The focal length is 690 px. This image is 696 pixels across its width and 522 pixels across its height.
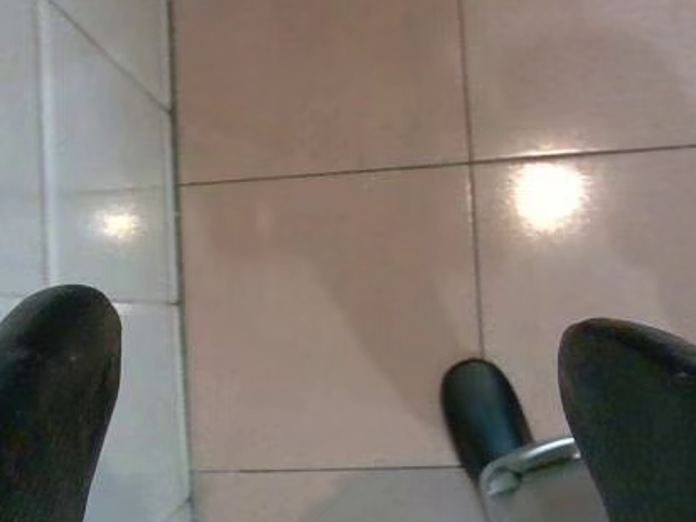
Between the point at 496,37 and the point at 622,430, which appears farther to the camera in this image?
the point at 496,37

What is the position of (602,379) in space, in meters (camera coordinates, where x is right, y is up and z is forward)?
(0.034, -0.016, 0.094)

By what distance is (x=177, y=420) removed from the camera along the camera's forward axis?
2.224 ft

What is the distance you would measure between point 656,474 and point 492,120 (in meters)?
0.629

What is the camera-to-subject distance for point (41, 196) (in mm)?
462

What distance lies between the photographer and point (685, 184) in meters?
0.663

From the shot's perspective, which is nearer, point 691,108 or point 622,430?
point 622,430

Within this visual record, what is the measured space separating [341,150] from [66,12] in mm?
285

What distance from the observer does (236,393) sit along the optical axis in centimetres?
68.9

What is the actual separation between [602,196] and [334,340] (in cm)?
28.8

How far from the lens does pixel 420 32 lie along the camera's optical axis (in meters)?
0.691

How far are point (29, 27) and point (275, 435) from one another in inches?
16.84

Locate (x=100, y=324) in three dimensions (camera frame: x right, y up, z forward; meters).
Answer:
(-0.033, -0.008, 0.091)

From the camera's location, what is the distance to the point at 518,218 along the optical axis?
67.0 centimetres

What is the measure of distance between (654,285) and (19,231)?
0.546 m

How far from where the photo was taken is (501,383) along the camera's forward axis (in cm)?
65.7

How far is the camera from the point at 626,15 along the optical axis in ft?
2.229

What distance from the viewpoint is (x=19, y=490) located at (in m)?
0.065

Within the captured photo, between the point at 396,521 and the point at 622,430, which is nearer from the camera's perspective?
the point at 622,430

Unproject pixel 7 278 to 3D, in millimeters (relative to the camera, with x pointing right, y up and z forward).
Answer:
(-212, -11, 417)

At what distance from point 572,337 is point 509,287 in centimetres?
57.6
